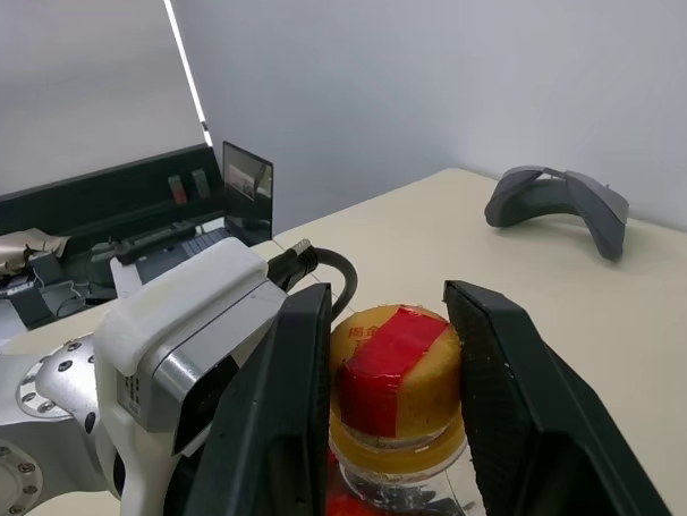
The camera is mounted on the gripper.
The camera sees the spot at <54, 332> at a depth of 22.3 in.
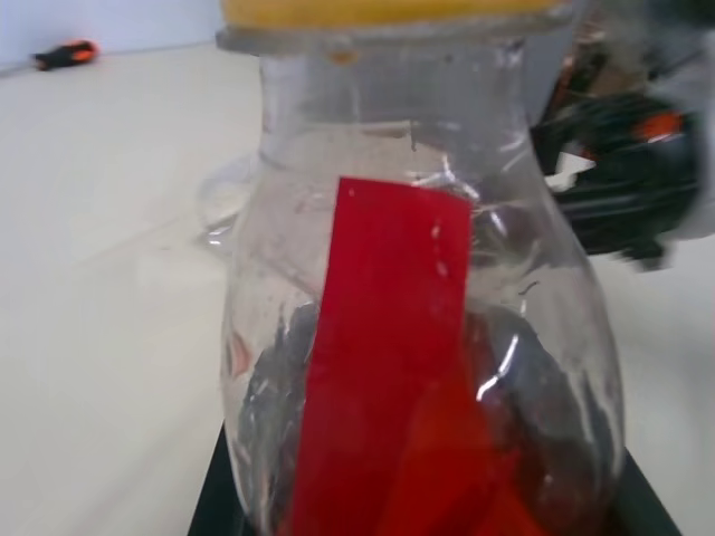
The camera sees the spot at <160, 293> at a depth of 9.5 in.
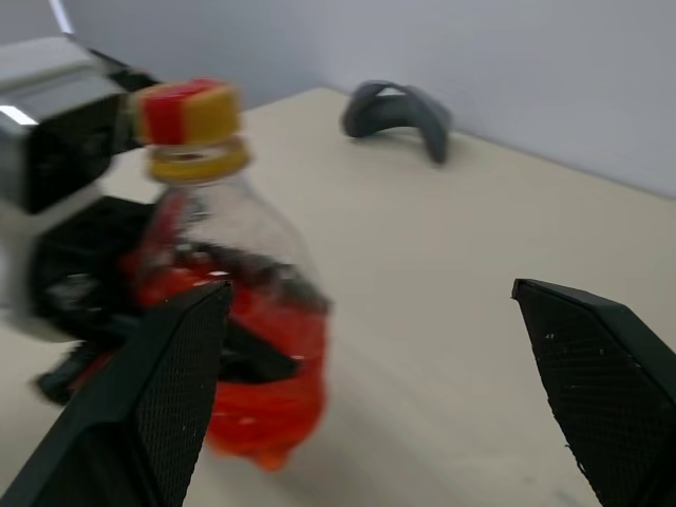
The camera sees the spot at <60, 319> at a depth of 5.6 in.
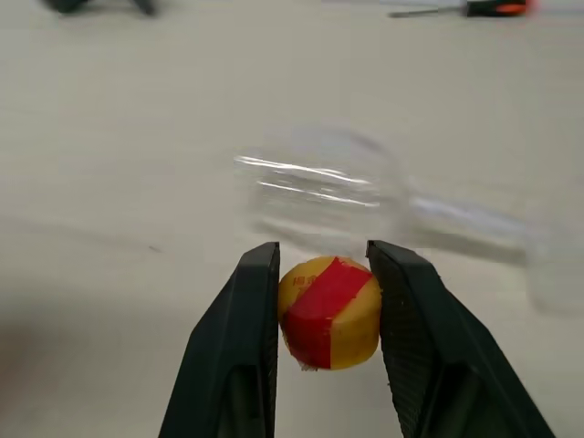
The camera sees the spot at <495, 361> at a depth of 2.4 in.
